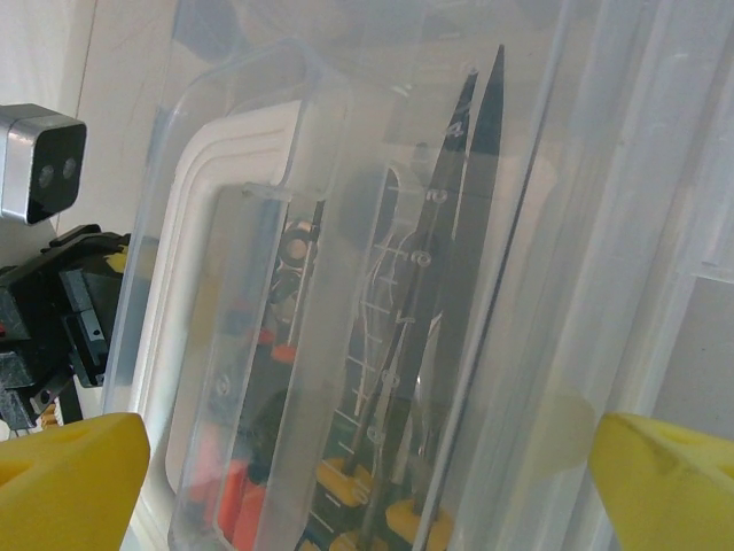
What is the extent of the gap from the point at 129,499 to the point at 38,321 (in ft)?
0.477

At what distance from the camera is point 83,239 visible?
232mm

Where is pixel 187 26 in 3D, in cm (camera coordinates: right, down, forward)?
(-16.3, -22.8, 41.0)

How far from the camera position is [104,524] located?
0.081 m

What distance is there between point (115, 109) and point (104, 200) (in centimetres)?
10.6

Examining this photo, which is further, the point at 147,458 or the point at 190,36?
the point at 190,36

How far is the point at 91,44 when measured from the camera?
59.4 centimetres

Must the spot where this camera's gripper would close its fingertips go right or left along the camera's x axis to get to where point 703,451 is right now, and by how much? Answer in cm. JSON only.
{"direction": "right", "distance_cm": 5.5}

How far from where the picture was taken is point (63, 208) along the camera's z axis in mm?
216

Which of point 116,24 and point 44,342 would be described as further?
point 116,24

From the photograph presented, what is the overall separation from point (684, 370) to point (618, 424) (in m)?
0.085

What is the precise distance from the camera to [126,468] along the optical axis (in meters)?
0.088

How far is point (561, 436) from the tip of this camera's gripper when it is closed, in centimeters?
4.4

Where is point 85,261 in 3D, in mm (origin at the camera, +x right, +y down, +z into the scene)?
(-132, -7, 212)

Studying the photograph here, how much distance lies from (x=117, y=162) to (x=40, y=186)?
34.4 centimetres

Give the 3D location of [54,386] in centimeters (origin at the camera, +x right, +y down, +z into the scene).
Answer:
(-14.4, 5.1, 20.7)

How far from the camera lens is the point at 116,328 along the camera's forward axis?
204 millimetres

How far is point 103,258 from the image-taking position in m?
0.214

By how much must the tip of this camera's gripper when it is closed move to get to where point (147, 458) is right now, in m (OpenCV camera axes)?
(-0.048, 0.006, 0.003)

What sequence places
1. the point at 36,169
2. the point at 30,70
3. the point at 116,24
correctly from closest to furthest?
the point at 36,169 < the point at 116,24 < the point at 30,70

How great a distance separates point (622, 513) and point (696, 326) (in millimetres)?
91

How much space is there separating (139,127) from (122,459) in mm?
462

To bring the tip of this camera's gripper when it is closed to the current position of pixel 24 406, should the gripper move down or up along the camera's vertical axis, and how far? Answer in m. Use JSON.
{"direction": "down", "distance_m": 0.023}

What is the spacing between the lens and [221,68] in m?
0.360

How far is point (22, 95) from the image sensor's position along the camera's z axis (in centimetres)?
59.2

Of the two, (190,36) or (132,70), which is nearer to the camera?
(190,36)

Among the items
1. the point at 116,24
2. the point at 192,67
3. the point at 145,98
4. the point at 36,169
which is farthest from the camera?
the point at 116,24
